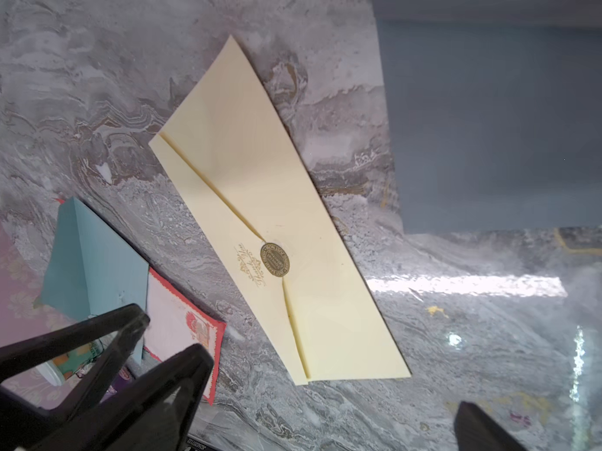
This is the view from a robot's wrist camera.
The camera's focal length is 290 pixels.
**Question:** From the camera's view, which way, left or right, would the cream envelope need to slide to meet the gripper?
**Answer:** Right.

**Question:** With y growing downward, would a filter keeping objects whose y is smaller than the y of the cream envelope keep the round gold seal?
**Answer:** No.

